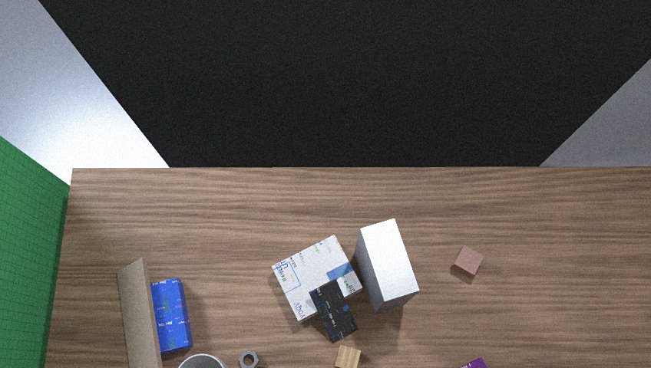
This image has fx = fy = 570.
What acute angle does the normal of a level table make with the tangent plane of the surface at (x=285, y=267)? Approximately 90°.
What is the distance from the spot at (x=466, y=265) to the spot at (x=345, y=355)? Approximately 224 mm.
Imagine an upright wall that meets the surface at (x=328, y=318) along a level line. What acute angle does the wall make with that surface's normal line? Approximately 42°.
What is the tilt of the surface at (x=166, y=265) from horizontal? Approximately 0°.
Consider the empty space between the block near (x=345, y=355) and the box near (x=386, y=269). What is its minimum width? Approximately 58 mm.
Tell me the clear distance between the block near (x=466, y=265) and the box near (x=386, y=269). Approximately 88 mm.
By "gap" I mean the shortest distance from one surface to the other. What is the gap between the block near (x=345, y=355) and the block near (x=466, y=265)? Approximately 189 mm.
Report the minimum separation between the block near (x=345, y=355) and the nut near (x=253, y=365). Approximately 111 mm.
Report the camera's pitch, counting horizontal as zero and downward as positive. Approximately 72°.
